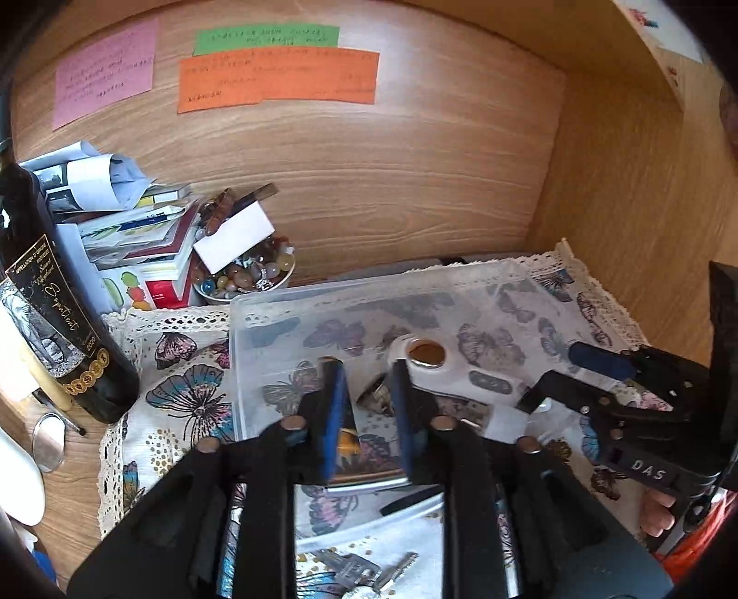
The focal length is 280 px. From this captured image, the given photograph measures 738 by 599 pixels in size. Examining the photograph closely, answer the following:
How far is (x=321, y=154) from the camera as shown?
27.5 centimetres

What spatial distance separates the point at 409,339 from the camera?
0.21 m

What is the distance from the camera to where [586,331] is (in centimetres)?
29.0

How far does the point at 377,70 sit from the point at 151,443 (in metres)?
0.40

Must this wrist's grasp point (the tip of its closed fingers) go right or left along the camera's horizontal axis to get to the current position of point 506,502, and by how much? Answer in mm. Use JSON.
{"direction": "right", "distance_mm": 37}

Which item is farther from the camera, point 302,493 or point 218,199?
point 218,199

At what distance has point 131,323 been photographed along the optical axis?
178 mm

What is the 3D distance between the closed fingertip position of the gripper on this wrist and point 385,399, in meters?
0.07

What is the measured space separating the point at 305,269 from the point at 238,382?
23.8 centimetres

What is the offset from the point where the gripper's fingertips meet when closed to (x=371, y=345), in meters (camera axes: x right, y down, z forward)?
(0.002, 0.008, 0.123)

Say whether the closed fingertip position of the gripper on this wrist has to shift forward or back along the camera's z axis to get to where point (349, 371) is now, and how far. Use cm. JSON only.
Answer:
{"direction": "forward", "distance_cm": 9.8}

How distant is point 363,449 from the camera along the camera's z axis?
0.573ft

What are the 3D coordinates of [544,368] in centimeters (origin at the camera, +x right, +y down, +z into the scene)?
(18.0, 7.3, 24.4)

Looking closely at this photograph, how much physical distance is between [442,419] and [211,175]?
30.0cm

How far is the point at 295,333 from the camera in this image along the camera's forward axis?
255mm

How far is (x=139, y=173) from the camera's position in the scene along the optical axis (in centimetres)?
19.4

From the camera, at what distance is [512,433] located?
155mm

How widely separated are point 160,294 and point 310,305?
0.14 m

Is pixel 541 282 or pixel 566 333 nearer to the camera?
pixel 566 333

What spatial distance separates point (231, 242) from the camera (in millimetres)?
225

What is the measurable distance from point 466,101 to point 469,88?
19 mm

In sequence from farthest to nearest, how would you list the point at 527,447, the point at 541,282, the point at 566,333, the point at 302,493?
the point at 541,282, the point at 566,333, the point at 302,493, the point at 527,447

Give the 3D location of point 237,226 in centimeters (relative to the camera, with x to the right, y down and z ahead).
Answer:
(-11.4, -6.2, 22.2)

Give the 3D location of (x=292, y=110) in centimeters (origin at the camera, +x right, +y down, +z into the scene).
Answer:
(-7.8, -18.8, 23.3)

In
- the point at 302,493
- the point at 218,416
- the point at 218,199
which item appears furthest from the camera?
the point at 218,199

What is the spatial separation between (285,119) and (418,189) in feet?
0.61
